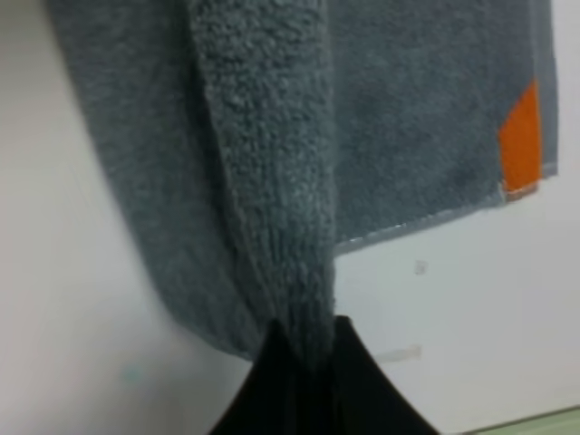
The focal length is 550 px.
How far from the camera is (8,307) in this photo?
23.5 cm

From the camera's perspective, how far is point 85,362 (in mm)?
248

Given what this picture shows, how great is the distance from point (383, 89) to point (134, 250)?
124 millimetres

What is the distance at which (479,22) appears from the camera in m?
0.224

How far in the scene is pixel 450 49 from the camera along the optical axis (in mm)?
227

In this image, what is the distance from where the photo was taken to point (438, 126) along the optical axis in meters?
0.235

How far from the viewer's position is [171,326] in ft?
0.811

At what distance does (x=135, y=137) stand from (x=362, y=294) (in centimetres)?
11.9

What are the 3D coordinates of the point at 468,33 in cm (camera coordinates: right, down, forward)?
(7.1, -7.5, 22.5)

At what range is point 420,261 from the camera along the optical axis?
0.817 feet

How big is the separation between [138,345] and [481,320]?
15.9 centimetres

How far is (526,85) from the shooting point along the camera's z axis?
235 mm

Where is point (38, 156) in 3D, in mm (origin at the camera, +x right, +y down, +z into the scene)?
(-99, -24, 218)

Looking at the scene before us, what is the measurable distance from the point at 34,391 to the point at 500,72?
0.245m

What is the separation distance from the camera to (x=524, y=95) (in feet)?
0.774

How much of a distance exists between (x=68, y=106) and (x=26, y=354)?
11.1 cm

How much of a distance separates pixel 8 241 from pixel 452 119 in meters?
0.191

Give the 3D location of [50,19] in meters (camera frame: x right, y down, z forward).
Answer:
(-0.088, -0.072, 0.202)
